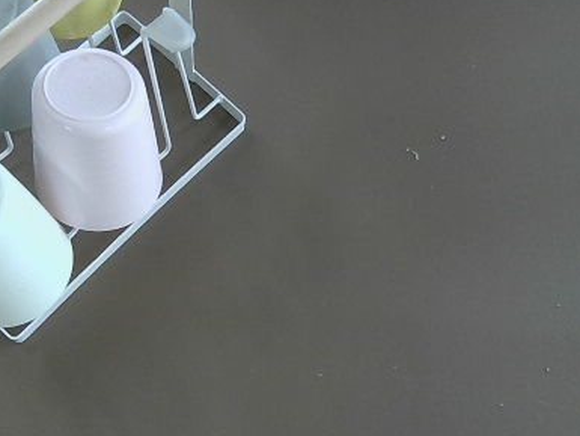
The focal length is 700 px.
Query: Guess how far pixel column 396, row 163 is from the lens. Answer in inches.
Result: Looking through the camera, pixel column 396, row 163 is about 20.8 inches away.
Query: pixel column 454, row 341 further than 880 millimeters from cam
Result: no
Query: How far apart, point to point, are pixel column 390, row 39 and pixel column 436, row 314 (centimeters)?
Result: The direct distance between pixel column 390, row 39 and pixel column 436, row 314 works out to 21.7 centimeters.
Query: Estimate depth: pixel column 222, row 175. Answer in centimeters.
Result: Pixel column 222, row 175 lies at roughly 50.9 centimeters from the camera.
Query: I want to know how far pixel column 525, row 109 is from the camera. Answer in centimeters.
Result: Pixel column 525, row 109 is at a depth of 55.8 centimeters.
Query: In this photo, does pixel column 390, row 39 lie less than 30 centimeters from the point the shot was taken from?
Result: no
